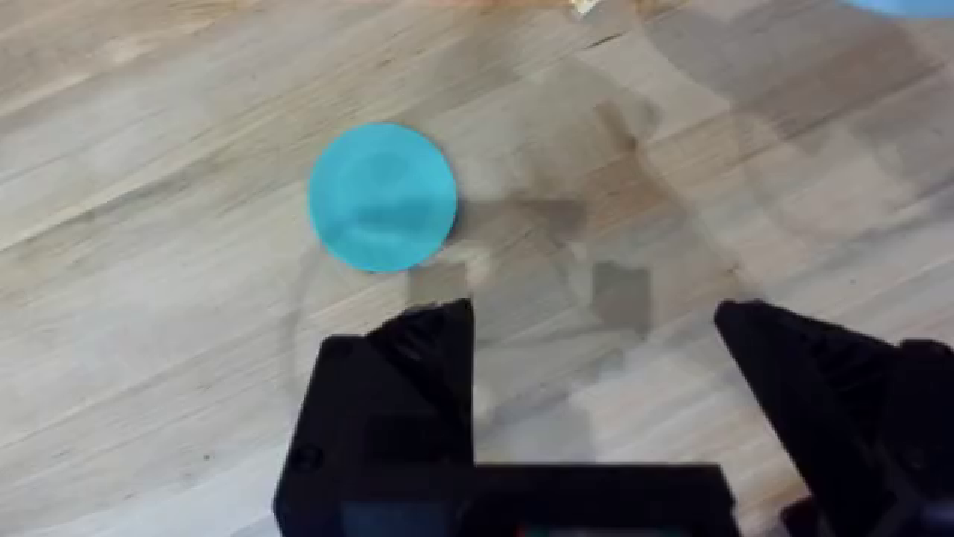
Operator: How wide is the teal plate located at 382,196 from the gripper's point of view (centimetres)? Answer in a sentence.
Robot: The true width of the teal plate located at 382,196 is 11.5 centimetres.
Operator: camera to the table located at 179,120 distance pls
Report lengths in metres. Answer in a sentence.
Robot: The camera sees the table located at 179,120 at a depth of 0.421 metres.
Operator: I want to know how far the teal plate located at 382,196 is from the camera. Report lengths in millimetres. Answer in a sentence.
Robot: The depth of the teal plate located at 382,196 is 423 millimetres.
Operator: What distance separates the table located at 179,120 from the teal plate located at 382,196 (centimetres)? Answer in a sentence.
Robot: A string stretched from the table located at 179,120 to the teal plate located at 382,196 would measure 16.7 centimetres.
